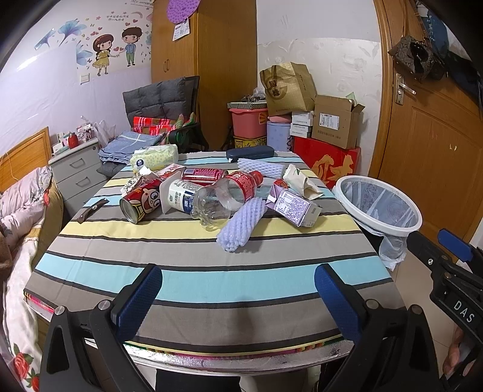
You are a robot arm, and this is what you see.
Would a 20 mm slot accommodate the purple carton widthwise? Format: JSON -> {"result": false}
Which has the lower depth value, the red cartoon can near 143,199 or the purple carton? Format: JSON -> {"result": "purple carton"}
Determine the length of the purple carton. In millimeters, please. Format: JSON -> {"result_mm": 81}
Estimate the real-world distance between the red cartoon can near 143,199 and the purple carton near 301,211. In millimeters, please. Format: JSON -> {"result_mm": 243}
